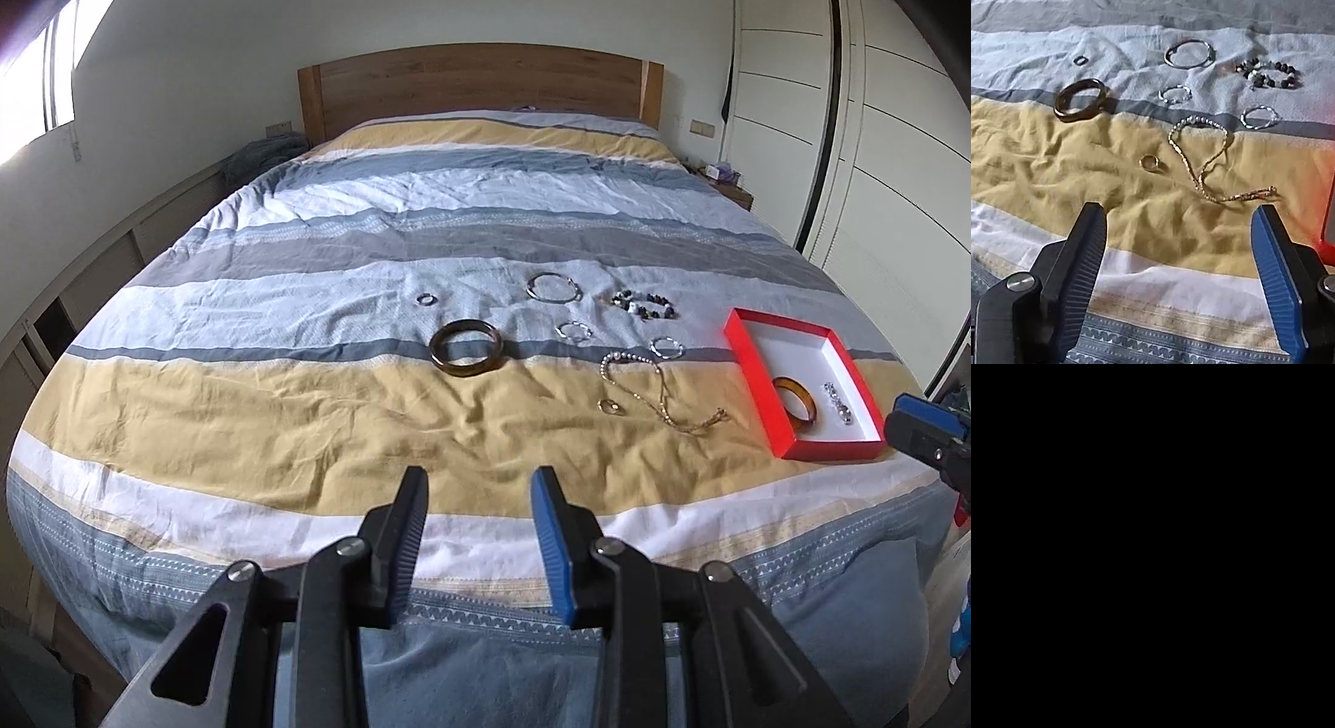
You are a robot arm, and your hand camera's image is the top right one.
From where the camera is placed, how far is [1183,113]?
16.69 inches

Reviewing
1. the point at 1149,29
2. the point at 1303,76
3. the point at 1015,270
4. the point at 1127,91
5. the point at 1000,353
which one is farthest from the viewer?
the point at 1149,29

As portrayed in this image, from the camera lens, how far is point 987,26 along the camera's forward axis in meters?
0.731

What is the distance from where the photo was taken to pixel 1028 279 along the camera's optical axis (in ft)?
0.285

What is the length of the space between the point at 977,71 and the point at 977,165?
0.261 meters

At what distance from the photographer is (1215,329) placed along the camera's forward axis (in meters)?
0.254

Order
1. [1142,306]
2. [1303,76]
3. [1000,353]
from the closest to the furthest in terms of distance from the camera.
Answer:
[1000,353]
[1142,306]
[1303,76]

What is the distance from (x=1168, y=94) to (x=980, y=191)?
25.8 centimetres

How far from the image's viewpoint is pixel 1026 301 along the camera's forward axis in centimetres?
8.1

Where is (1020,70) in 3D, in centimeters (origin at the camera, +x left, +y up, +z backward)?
(22.0, 17.4, -55.7)

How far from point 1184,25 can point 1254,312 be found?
0.455 m

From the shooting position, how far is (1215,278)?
0.966ft

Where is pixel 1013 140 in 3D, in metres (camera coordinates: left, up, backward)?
(0.180, 0.048, -0.450)

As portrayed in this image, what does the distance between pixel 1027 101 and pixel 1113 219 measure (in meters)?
0.254

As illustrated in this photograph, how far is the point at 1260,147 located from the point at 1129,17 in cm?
37.8

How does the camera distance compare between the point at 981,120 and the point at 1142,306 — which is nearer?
the point at 1142,306

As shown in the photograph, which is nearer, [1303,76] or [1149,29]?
[1303,76]

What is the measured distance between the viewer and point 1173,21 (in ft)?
1.841

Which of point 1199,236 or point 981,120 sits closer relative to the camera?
point 1199,236

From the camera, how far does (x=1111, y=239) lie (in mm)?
333

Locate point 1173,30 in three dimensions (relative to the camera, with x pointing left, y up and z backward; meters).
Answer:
(-0.030, 0.235, -0.542)

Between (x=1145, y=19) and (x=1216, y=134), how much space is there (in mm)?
303

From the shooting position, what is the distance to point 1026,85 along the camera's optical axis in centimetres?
52.7
